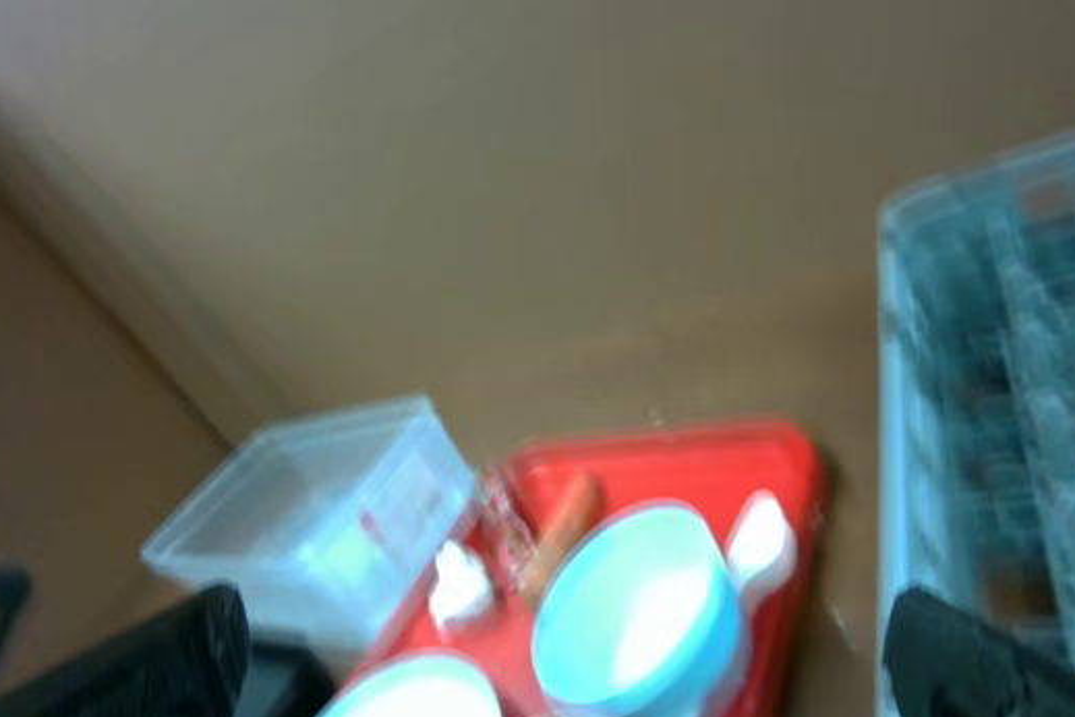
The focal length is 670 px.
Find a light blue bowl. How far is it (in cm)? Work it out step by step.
Position in the image: (641, 633)
Edges: (534, 664), (732, 585)
Size in the image = √((732 − 534)² + (664 − 585)²) = 213 px
True size ≈ 11.5 cm
Distance = focal length × true size / size in the image = 670 × 11.5 / 213 = 36.2 cm
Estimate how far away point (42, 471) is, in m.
0.833
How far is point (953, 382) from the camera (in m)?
0.412
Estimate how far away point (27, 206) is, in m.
0.884
